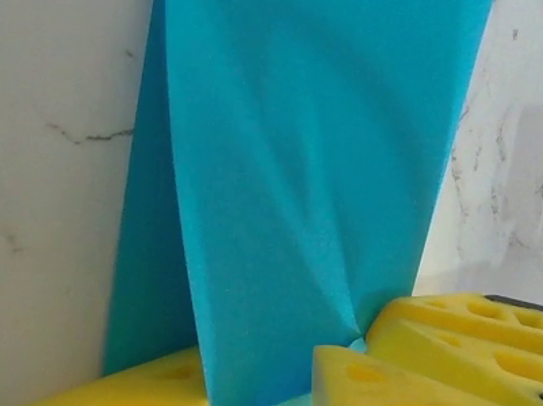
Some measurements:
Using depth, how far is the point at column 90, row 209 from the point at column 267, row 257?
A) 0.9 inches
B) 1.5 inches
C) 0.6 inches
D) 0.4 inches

B

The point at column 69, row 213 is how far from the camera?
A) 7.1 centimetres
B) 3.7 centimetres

A

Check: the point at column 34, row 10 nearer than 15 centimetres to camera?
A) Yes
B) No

A

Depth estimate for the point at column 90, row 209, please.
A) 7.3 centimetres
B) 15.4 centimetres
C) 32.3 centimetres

A

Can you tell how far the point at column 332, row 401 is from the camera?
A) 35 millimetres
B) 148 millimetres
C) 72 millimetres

C

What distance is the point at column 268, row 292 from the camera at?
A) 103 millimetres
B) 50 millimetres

A

